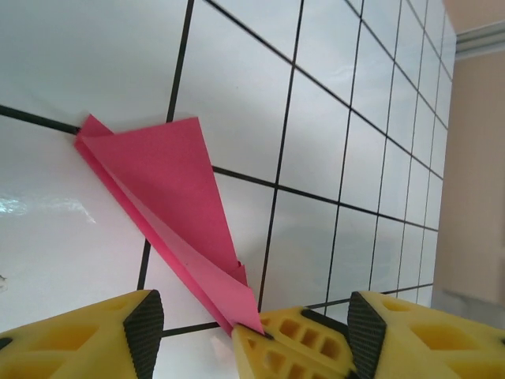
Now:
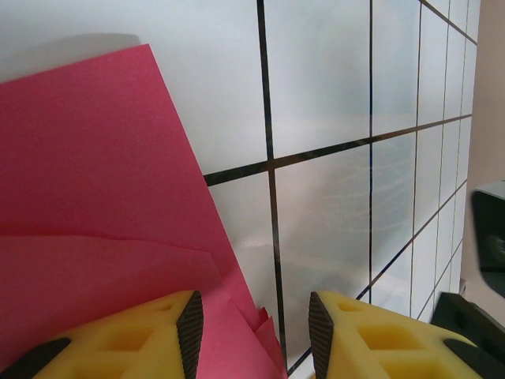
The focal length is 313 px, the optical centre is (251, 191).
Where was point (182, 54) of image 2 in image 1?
[251, 124]
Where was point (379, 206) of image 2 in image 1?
[340, 250]
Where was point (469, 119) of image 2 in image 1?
[435, 233]
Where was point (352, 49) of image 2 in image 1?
[332, 148]
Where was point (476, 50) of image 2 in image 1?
[441, 185]
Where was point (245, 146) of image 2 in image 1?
[266, 171]
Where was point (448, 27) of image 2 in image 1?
[411, 158]
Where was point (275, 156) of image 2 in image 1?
[279, 183]
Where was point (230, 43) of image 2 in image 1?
[270, 126]
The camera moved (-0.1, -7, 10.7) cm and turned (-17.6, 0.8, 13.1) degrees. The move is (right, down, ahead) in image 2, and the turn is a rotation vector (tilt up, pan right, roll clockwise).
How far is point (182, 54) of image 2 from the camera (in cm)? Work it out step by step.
Match in image 1: (251, 124)
Lens distortion: small
Without the rotation = (251, 124) rotated by (17.6, -0.8, -13.1) degrees = (217, 16)
Parallax in y = 16 − 54 = -38 px
Pixels from centre = 16 − 191 = -175 px
Depth = (focal length × move down − pixels from centre × move ahead) ÷ parallax = (313 × (-7) − (-175) × 10.7) ÷ (-38) = (-2191 − (-1872.5)) ÷ (-38) = -318.5 ÷ (-38) = 8.4 cm
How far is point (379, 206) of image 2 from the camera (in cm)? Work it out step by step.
Match in image 1: (340, 250)
Lens distortion: small
Without the rotation = (340, 250) rotated by (17.6, -0.8, -13.1) degrees = (335, 133)
Parallax in y = 133 − 206 = -73 px
Pixels from centre = 133 − 191 = -58 px
Depth = (focal length × move down − pixels from centre × move ahead) ÷ parallax = (313 × (-7) − (-58) × 10.7) ÷ (-73) = (-2191 − (-620.6)) ÷ (-73) = -1570.4 ÷ (-73) = 21.5 cm
